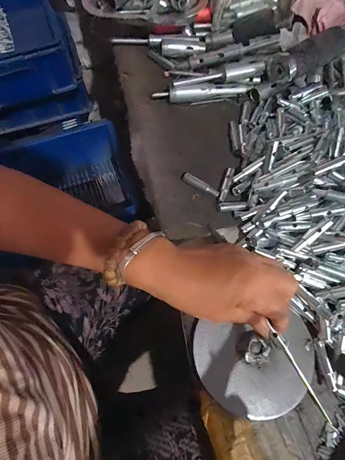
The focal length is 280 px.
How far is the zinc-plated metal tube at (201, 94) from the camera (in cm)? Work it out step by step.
Edge pixels: (151, 98), (252, 87)
Physical span ≈ 14.6 cm
Span in the image = √((252 − 151)² + (98 − 87)²) = 102 px
Depth = focal length × physical span ÷ span in the image = 280 × 14.6 ÷ 102 = 40.1 cm
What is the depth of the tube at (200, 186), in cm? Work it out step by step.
Edge pixels: (182, 175), (218, 195)
Physical span ≈ 5.4 cm
Span in the image = √((218 − 182)² + (195 − 175)²) = 41 px
Depth = focal length × physical span ÷ span in the image = 280 × 5.4 ÷ 41 = 36.9 cm
